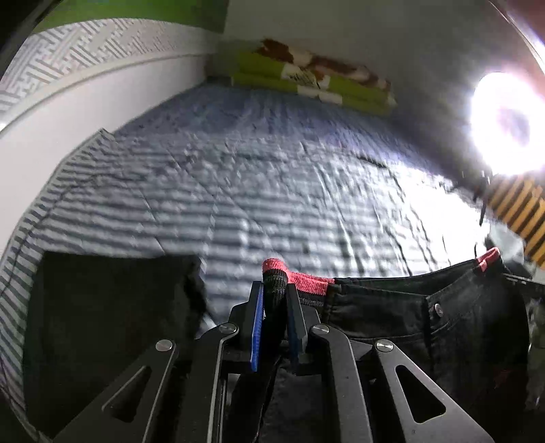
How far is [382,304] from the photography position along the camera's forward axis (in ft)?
0.512

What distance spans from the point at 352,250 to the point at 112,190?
380 mm

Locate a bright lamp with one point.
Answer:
(507,123)

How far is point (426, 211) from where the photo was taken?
351mm

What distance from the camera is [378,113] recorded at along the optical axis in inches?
38.29

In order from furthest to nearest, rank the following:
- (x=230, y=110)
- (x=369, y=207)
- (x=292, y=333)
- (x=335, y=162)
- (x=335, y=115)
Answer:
(x=335, y=115) → (x=230, y=110) → (x=335, y=162) → (x=369, y=207) → (x=292, y=333)

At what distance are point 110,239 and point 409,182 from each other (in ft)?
1.957

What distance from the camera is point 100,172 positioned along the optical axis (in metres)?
0.293

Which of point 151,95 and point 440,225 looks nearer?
point 440,225

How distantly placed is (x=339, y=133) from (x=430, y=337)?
1.931ft

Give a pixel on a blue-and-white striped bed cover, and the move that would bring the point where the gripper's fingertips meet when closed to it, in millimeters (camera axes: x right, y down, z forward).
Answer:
(238, 191), offset (-50, -94, 171)

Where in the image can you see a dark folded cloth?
[112,307]

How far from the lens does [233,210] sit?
27.3 centimetres

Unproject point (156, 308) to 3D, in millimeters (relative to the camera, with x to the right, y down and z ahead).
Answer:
(-102, 67, 154)

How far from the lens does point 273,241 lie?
24.7cm

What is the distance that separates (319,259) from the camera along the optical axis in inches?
9.46

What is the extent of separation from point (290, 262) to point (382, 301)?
10.9 cm

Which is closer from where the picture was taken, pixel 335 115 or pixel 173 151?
pixel 173 151

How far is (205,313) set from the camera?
17.9 centimetres

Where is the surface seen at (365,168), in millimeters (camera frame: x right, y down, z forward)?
(206, -141, 421)
